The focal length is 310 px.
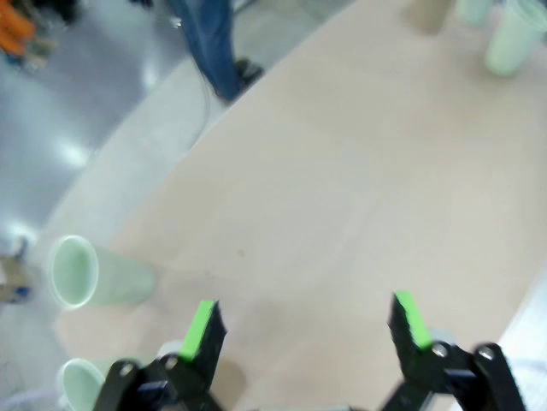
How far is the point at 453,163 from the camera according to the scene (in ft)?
1.44

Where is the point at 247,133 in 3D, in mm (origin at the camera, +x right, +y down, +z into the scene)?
(-45, -128, 501)

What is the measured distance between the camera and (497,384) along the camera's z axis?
63mm

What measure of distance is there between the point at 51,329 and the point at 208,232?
1702 millimetres

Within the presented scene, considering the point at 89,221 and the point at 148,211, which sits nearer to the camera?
the point at 148,211

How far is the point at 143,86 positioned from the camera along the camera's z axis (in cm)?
171.0

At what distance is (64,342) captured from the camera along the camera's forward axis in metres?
0.46

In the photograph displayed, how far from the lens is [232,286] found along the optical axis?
1.458 feet

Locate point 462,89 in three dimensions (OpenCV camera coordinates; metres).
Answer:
(0.347, -0.223, 0.467)

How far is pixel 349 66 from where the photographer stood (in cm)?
50.7

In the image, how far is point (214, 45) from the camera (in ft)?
3.71

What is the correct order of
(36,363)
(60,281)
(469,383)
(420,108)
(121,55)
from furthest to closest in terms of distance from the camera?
(121,55) → (36,363) → (420,108) → (60,281) → (469,383)

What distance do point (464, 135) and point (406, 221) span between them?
19.1cm

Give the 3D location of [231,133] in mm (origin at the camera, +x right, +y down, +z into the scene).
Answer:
(-72, -130, 505)

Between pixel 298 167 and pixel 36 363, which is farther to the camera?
pixel 36 363

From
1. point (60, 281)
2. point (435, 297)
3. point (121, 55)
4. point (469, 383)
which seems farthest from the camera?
point (121, 55)

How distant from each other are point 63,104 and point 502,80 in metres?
2.47

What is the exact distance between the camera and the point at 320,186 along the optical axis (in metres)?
0.46

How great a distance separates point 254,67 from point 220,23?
539 mm

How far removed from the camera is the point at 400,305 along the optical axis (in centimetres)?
12.0

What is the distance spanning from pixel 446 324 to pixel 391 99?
370mm

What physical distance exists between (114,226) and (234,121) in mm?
1286

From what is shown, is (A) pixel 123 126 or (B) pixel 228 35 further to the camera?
(A) pixel 123 126
